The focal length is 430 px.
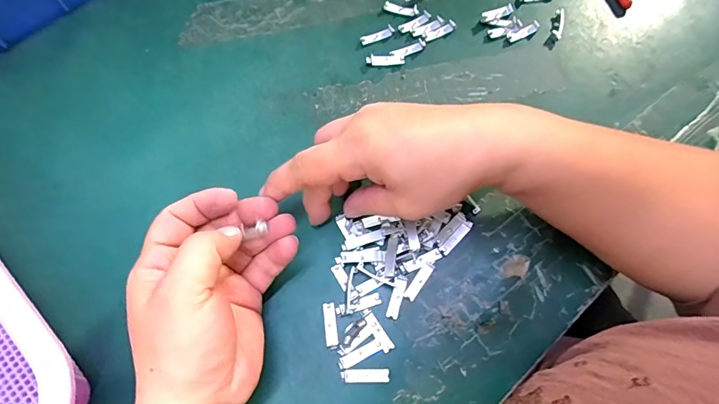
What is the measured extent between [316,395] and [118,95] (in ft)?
0.88

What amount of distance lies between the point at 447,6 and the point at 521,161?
0.641 ft

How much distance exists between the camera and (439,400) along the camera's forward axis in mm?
258

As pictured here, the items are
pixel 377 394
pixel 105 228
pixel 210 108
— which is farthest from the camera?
pixel 210 108

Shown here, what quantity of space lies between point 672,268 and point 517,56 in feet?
0.63

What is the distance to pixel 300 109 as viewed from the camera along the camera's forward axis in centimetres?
32.9

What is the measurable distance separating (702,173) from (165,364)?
29.0cm

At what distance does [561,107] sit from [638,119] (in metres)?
0.06

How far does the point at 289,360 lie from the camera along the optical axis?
26.4 centimetres

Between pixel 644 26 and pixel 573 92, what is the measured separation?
93 mm

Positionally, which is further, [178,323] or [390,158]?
[390,158]

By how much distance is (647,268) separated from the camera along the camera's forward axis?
251 millimetres

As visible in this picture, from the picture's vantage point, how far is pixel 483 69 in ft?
1.12

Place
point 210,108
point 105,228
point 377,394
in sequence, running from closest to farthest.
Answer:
point 377,394
point 105,228
point 210,108

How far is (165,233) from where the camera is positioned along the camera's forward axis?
236 millimetres

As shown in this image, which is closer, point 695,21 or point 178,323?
point 178,323

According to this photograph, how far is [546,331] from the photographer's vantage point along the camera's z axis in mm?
273

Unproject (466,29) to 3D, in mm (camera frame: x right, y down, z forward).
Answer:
(88, -141, 351)

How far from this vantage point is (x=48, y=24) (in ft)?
1.17

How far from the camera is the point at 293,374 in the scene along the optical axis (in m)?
0.26

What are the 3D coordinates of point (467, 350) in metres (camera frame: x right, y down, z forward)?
(0.068, 0.093, 0.268)

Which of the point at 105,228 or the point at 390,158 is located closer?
the point at 390,158

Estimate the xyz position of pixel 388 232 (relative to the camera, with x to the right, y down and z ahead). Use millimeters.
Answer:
(19, 20, 286)
